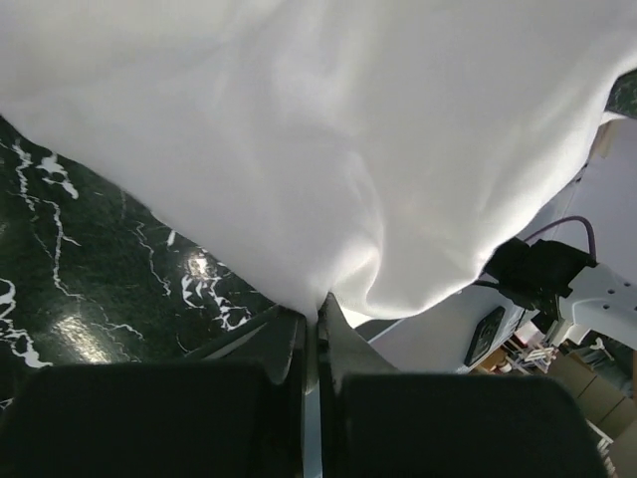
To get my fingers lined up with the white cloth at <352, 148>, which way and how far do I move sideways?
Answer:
right 0.6 in
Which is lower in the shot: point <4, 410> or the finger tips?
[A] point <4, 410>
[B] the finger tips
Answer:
A
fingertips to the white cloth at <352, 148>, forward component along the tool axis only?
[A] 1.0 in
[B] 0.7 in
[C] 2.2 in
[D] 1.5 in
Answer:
C
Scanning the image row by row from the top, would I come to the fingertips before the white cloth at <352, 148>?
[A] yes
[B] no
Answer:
B
